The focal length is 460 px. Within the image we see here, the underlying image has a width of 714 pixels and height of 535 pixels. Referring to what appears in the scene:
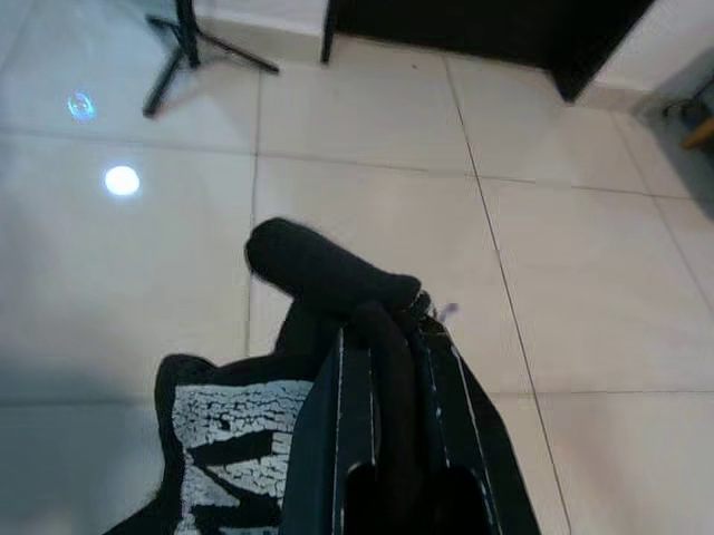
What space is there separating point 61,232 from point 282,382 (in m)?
0.883

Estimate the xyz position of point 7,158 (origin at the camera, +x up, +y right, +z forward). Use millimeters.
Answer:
(199, -671, 851)

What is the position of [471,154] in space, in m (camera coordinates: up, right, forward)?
(0.278, 0.283, 1.139)

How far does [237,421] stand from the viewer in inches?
4.62

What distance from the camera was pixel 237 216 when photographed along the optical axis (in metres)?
0.894

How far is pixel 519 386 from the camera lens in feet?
2.820

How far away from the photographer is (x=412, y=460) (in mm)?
70

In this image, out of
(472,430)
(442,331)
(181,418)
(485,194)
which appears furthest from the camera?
(485,194)

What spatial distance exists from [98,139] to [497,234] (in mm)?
870

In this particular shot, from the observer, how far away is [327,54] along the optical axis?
1156 mm

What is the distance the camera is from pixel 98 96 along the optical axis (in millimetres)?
958

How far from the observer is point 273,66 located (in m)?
1.106

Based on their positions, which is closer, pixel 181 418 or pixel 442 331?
pixel 442 331

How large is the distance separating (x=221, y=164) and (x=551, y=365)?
79.2 cm

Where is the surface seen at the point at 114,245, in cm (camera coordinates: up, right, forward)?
(3.3, -45.3, 82.6)

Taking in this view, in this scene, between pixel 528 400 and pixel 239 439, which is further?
pixel 528 400

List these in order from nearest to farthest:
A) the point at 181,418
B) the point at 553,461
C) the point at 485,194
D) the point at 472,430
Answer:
the point at 472,430
the point at 181,418
the point at 553,461
the point at 485,194

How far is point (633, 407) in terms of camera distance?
88.5 centimetres

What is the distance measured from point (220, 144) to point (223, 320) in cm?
40.2

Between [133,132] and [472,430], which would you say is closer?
[472,430]

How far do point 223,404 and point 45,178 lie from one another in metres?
0.942

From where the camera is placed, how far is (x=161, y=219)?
861 millimetres

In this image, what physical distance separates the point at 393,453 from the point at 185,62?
46.88 inches
